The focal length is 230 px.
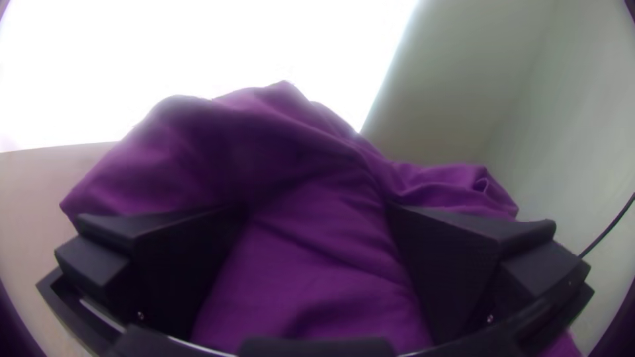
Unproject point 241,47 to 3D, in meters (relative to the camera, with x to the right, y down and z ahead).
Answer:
(-0.166, -0.227, 0.436)

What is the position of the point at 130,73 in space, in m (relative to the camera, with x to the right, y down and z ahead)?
(-0.440, -0.184, 0.372)

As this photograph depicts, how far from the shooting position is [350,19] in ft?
1.46

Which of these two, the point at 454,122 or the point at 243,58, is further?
the point at 454,122

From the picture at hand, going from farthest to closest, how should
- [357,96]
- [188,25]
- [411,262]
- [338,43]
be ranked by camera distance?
1. [357,96]
2. [338,43]
3. [188,25]
4. [411,262]

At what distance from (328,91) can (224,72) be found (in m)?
0.26

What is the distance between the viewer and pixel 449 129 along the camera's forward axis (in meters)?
0.79

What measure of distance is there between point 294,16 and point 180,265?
482 millimetres

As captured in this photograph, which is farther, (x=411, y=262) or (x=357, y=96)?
(x=357, y=96)

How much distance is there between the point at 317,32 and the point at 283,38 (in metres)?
0.07

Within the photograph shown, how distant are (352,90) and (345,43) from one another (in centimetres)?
13.5

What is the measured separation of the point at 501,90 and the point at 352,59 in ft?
2.38

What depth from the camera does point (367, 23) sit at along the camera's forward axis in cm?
45.8

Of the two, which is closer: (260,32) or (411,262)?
(411,262)

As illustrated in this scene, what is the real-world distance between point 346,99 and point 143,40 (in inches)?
21.26

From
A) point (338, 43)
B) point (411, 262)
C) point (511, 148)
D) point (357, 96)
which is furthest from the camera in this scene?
point (511, 148)

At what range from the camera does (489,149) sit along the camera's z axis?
0.90 metres

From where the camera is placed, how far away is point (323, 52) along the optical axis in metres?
0.49

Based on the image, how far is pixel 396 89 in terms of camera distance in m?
0.61

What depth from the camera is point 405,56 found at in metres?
0.54

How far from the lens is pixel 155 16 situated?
0.33 meters

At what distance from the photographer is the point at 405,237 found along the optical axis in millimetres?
82

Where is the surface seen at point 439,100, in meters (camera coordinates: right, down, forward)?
(0.407, -0.173, 0.673)
